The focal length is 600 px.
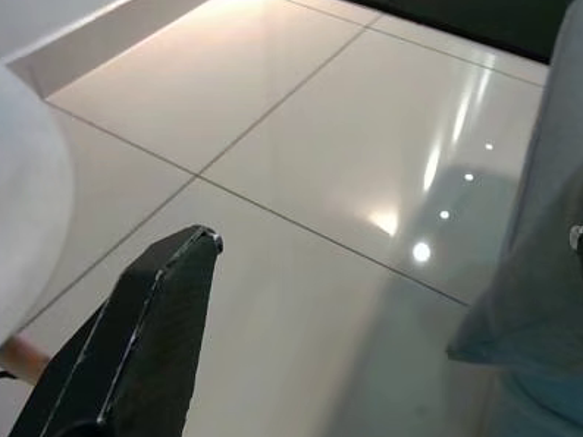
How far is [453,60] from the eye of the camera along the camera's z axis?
116.4 cm

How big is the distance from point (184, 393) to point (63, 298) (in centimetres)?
77.6

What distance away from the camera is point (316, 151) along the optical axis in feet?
3.261

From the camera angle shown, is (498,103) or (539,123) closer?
(539,123)

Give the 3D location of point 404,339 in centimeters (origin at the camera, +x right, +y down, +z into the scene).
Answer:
(15.0, 16.0, 79.4)

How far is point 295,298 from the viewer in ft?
2.720

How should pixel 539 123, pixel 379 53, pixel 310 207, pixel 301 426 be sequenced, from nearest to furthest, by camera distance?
pixel 539 123, pixel 301 426, pixel 310 207, pixel 379 53

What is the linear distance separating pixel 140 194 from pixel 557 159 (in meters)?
0.638

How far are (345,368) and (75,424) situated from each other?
0.730m

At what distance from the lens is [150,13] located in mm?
1176

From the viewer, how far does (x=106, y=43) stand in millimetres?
1118

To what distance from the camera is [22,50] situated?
3.278ft

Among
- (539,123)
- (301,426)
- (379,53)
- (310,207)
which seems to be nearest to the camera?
(539,123)

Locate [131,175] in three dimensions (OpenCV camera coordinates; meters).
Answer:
(-0.244, -0.067, 0.953)

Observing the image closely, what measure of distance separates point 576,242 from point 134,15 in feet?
3.801

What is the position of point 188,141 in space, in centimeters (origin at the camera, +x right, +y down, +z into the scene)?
(-16.7, -12.7, 100.5)

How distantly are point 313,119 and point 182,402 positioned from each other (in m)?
0.974

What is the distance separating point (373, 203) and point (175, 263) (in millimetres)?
845

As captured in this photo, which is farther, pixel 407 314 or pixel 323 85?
pixel 323 85

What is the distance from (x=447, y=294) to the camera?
32.65 inches

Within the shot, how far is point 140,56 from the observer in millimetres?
1154

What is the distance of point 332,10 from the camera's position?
128.3cm

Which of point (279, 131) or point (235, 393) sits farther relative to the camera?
point (279, 131)
